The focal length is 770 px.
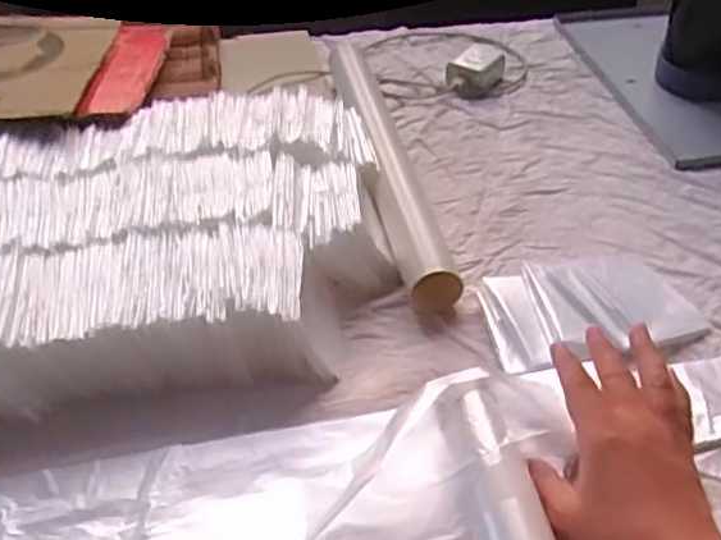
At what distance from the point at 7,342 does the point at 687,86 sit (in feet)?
2.179

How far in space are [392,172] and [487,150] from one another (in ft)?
0.420

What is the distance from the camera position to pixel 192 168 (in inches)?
22.87

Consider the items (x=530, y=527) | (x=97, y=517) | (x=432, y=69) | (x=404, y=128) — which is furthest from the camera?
(x=432, y=69)

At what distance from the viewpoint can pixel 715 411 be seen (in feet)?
1.506

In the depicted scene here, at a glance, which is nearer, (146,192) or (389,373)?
(389,373)

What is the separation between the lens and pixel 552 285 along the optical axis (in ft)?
1.749

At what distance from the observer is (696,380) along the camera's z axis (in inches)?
18.90

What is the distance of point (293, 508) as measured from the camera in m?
0.419

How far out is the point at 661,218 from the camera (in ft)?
2.027

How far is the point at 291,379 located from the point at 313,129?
22.3 centimetres

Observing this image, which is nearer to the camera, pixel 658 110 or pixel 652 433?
pixel 652 433

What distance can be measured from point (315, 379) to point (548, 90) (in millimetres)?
454

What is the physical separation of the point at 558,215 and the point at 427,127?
17.4 centimetres

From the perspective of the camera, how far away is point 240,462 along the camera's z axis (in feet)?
1.465

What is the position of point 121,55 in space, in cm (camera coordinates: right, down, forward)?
(-22.5, -20.2, 73.7)

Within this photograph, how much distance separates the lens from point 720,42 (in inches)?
29.10

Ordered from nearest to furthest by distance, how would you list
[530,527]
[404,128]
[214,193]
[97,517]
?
[530,527], [97,517], [214,193], [404,128]

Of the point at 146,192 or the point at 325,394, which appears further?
the point at 146,192

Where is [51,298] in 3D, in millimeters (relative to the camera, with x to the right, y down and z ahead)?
(-189, 18, 482)

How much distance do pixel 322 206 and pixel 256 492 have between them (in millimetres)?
211

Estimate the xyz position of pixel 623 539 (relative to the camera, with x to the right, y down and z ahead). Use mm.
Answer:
(123, 126, 352)

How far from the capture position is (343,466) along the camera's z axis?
1.433 feet
